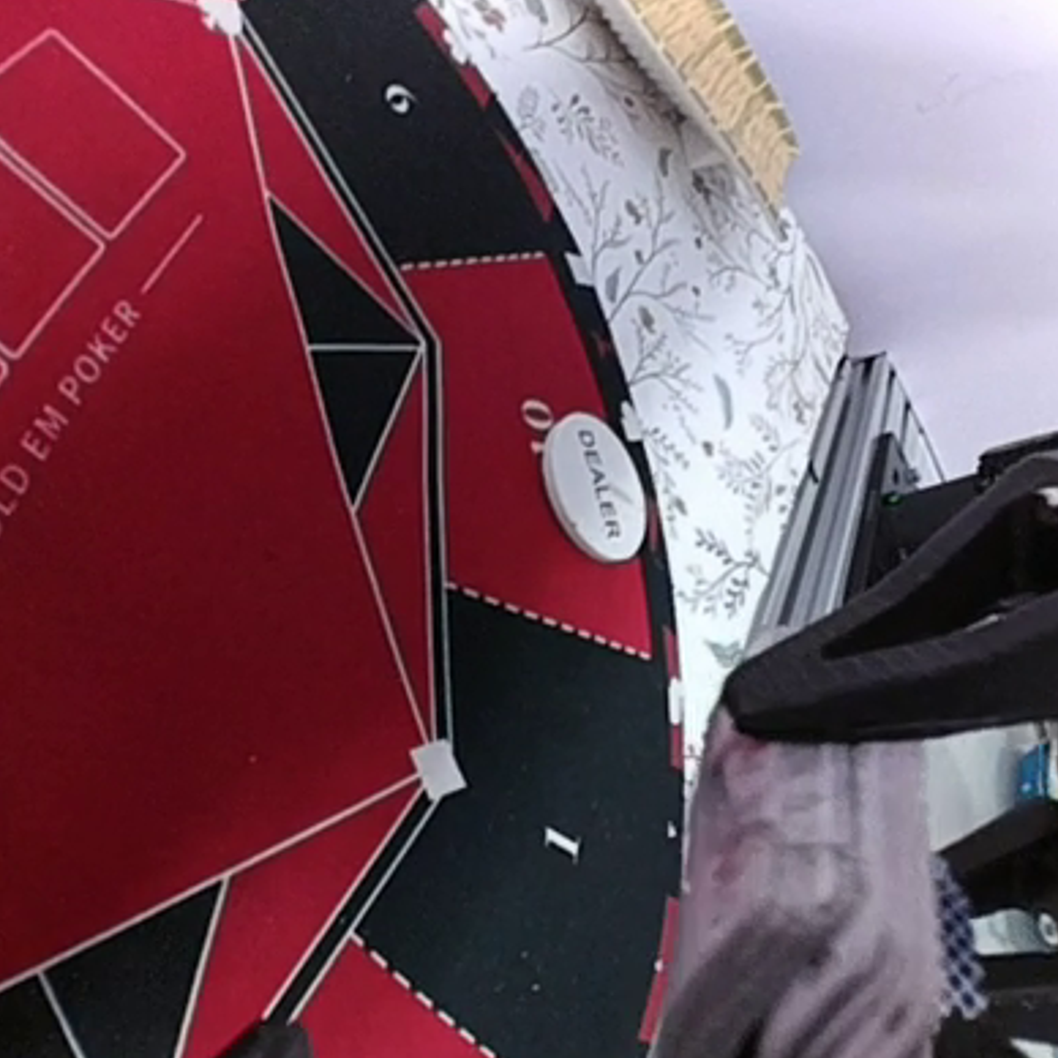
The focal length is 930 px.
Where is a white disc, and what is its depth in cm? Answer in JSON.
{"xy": [598, 497], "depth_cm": 28.2}
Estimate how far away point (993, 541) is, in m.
0.140
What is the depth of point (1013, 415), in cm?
68.7
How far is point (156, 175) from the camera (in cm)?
17.2
